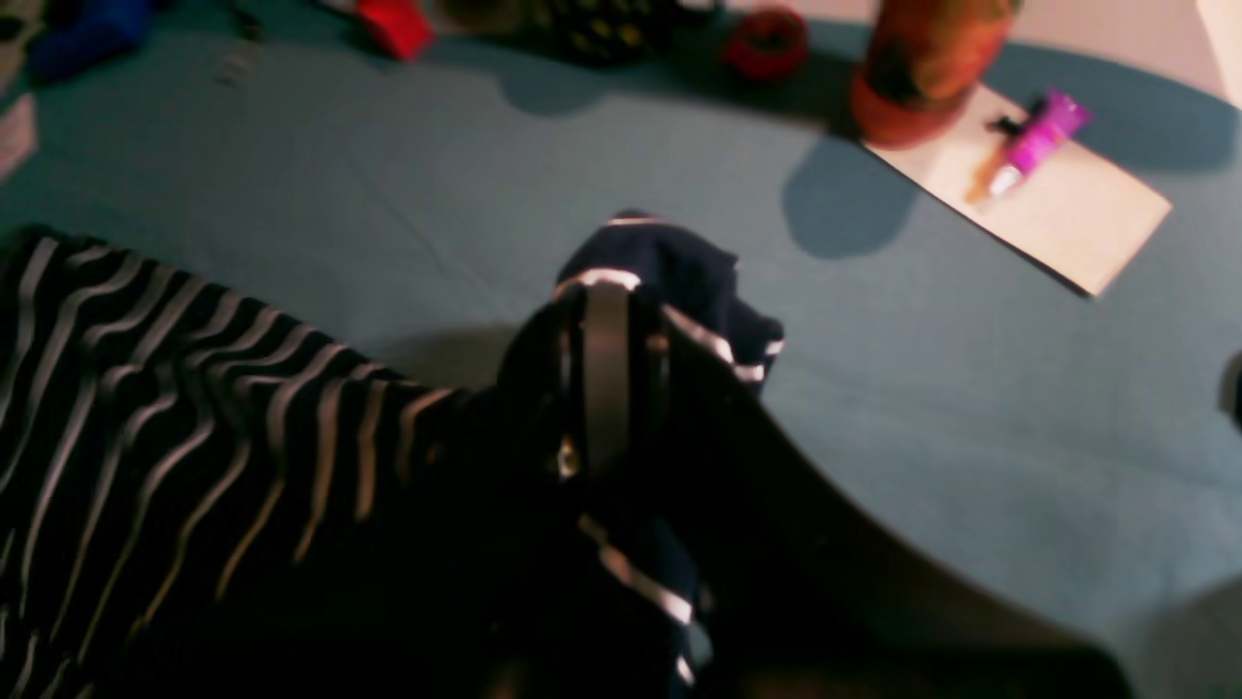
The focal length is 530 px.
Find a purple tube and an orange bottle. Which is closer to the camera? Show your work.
Purple tube: pixel (1050, 129), depth ≈ 28.3 cm
Orange bottle: pixel (937, 37), depth ≈ 23.6 cm
Comparison: 23.6 < 28.3
Answer: orange bottle
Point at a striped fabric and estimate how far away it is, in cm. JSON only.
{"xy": [213, 438], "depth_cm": 28.0}
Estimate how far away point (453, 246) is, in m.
0.315
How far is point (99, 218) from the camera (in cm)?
35.2
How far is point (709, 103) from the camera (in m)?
0.333
